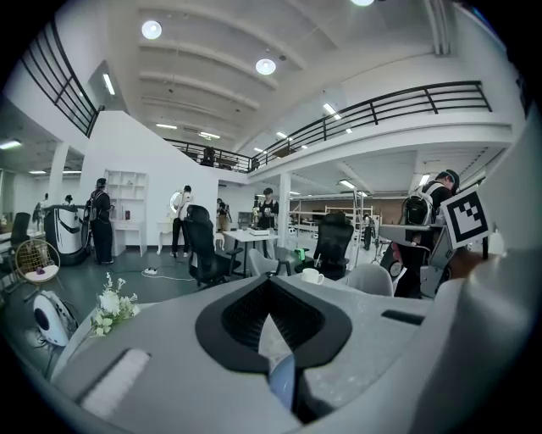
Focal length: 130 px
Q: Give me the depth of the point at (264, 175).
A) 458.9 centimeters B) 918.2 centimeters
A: A)
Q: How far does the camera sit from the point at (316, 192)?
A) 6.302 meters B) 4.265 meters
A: A)
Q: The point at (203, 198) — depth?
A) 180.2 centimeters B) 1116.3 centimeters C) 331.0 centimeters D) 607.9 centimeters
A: C)
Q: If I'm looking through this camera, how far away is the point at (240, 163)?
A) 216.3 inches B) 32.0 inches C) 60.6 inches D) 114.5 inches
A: A)
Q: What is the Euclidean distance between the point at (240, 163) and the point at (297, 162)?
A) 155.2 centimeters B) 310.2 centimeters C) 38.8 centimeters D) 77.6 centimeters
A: B)
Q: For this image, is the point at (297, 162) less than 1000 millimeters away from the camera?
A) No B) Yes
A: A)
